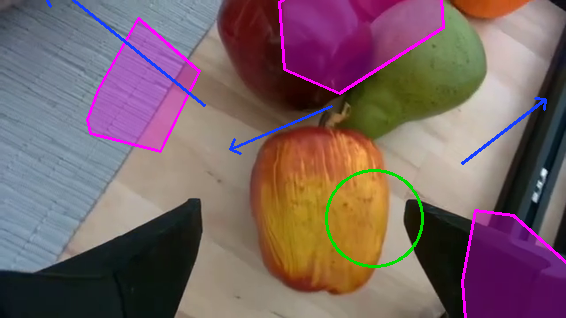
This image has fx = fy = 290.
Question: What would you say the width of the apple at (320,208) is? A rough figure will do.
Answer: 7 centimeters.

